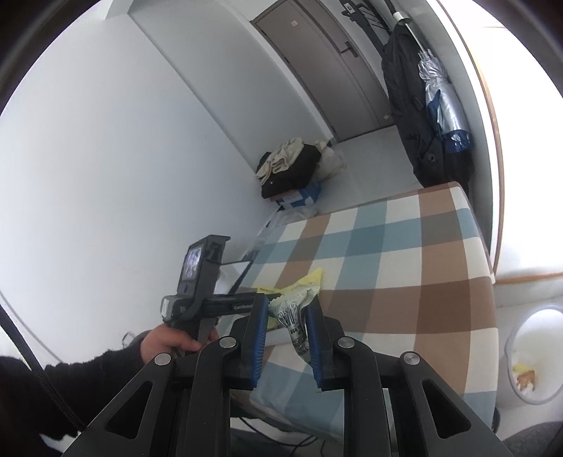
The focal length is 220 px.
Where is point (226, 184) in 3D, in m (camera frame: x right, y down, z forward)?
(-0.398, -0.404, 1.368)

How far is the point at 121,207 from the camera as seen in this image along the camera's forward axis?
0.871 meters

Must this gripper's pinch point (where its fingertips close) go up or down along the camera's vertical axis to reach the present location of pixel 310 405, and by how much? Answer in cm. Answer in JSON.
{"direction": "down", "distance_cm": 14.5}

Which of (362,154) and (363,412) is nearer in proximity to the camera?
(363,412)

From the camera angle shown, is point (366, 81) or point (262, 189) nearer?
point (262, 189)

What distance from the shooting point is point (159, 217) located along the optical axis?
1.040 metres

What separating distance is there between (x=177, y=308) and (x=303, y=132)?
2.320 metres

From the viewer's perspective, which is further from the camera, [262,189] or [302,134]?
[302,134]

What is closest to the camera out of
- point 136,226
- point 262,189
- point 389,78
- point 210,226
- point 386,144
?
point 389,78

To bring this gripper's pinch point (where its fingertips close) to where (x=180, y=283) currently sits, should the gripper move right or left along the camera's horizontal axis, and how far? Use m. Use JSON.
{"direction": "left", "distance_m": 0.155}

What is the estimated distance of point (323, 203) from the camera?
1.525 m

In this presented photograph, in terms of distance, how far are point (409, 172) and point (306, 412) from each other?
4.599ft

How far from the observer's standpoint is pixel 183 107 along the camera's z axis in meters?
1.125

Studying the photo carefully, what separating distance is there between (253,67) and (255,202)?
4.946ft

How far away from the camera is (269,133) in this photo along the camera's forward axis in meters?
1.743

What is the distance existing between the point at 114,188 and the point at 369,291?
47.29 inches

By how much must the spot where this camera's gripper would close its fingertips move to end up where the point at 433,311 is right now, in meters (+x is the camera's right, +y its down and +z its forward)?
(0.162, 0.037, 0.063)

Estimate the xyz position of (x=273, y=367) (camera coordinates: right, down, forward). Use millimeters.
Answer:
(-17, 169, 266)

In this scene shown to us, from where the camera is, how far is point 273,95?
5.981 ft

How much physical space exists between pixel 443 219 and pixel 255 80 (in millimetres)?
2146

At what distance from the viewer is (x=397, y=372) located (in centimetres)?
6.2

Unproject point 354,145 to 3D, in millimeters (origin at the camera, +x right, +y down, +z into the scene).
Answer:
(740, -1070, 2093)

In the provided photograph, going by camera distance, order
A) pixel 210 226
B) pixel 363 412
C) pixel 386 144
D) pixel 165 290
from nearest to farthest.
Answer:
pixel 363 412 → pixel 165 290 → pixel 210 226 → pixel 386 144

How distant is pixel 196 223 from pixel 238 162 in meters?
0.551

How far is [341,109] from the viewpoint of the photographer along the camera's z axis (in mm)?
2147

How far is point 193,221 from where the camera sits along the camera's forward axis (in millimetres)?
1189

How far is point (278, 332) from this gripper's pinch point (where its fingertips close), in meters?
0.183
